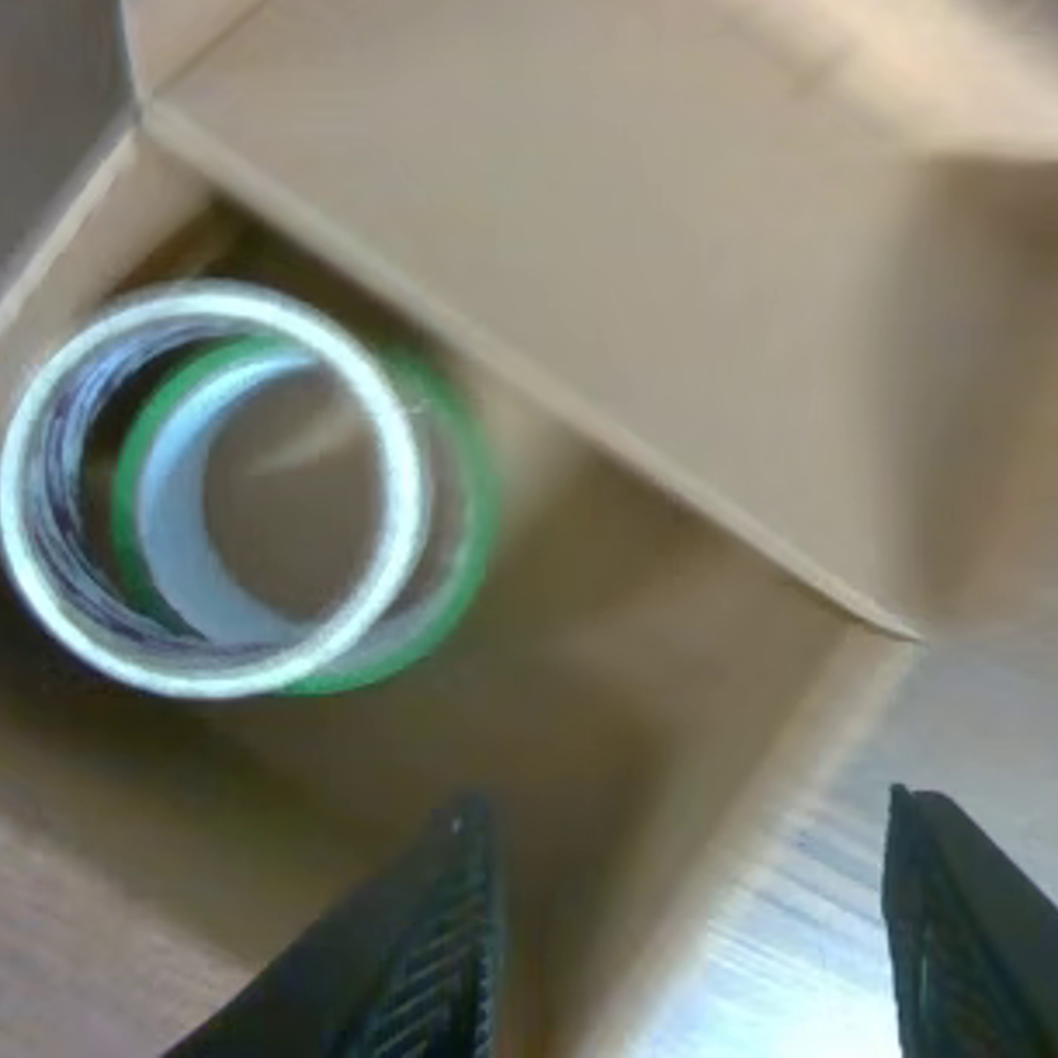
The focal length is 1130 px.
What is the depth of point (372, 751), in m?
0.327
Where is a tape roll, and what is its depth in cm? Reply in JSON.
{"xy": [126, 640], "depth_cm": 25.3}
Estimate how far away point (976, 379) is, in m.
0.279
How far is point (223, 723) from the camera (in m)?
0.320
